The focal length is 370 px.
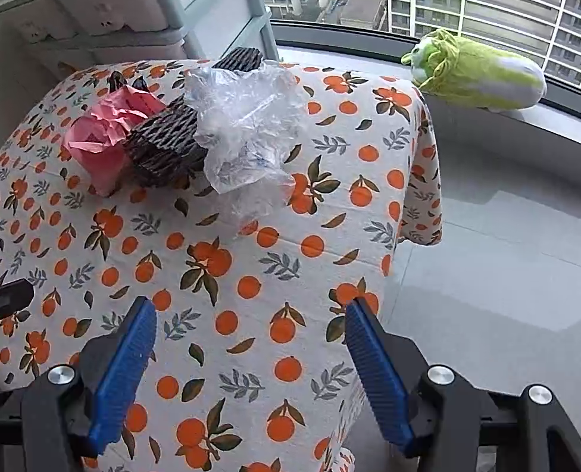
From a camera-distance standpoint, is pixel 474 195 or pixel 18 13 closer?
pixel 18 13

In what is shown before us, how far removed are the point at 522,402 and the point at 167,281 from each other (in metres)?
0.311

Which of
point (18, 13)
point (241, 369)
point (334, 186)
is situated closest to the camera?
point (241, 369)

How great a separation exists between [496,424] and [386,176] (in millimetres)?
298

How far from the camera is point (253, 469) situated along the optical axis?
0.814 ft

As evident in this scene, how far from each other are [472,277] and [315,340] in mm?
786

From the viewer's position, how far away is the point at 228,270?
32.7cm

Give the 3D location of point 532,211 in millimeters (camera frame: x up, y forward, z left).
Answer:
(63, 961, -759)

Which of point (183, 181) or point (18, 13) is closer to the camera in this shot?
point (183, 181)

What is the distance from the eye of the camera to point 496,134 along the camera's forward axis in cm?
97.8

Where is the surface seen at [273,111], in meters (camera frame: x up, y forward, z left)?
(0.094, 0.264, 0.012)

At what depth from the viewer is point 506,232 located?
0.947 m

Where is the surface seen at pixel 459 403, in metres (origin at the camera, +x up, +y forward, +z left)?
(-0.039, 0.073, -0.040)

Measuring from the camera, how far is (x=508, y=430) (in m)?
0.071

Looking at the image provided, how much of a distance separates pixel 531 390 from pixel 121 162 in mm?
404

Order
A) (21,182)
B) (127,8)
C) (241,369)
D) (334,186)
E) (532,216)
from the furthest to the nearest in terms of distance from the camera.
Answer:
(532,216), (127,8), (21,182), (334,186), (241,369)

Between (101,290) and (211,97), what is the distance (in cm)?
22.3

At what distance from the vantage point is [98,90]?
0.496 m

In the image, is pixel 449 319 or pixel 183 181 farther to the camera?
pixel 449 319

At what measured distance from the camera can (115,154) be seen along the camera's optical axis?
14.08 inches

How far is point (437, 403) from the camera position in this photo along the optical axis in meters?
0.076

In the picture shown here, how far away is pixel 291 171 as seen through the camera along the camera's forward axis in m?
0.362

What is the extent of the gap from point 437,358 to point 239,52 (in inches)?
32.07
